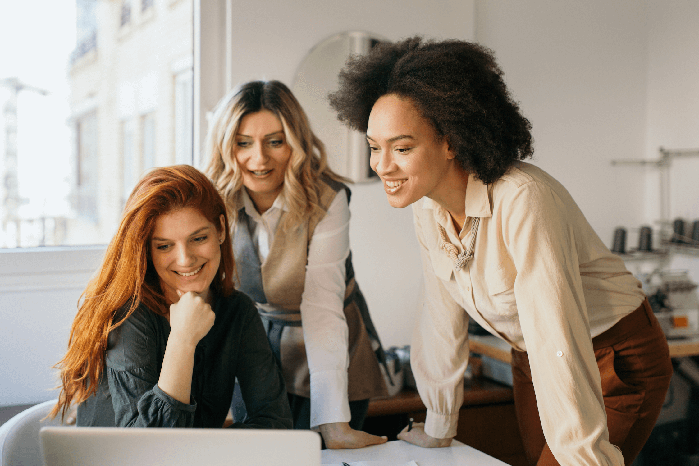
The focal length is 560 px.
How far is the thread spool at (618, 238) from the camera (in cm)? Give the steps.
Opposite edges: (621, 227), (618, 252)
Real size ≈ 14.7 cm
Size in the image = √((621 − 618)² + (252 − 227)²) = 25 px
Distance from the camera = focal length × real size ÷ size in the image = 560 × 14.7 ÷ 25 = 329.3 cm
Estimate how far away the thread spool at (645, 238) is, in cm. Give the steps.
Opposite edges: (646, 225), (645, 251)
Real size ≈ 15.1 cm
Size in the image = √((646 − 645)² + (251 − 225)²) = 26 px
Distance from the camera = focal length × real size ÷ size in the image = 560 × 15.1 ÷ 26 = 325.2 cm
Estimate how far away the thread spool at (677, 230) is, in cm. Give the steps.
Opposite edges: (678, 218), (677, 242)
Real size ≈ 13.5 cm
Size in the image = √((678 − 677)² + (242 − 218)²) = 24 px
Distance from the camera = focal length × real size ÷ size in the image = 560 × 13.5 ÷ 24 = 315.0 cm
